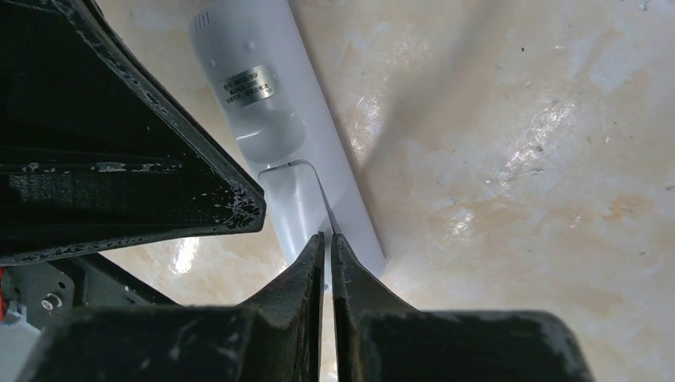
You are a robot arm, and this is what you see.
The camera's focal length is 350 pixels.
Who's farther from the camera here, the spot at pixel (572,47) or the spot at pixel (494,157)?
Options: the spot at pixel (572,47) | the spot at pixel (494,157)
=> the spot at pixel (494,157)
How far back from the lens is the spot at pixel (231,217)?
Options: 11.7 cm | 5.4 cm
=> 11.7 cm
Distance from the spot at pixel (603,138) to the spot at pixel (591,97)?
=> 1.7 cm
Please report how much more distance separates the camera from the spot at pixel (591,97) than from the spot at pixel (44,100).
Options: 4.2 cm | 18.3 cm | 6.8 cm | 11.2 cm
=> 4.2 cm
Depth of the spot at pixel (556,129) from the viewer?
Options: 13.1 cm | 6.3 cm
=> 13.1 cm
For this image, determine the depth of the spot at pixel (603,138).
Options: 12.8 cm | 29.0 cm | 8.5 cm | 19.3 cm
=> 12.8 cm
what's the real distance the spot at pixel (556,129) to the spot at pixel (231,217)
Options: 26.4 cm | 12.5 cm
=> 12.5 cm
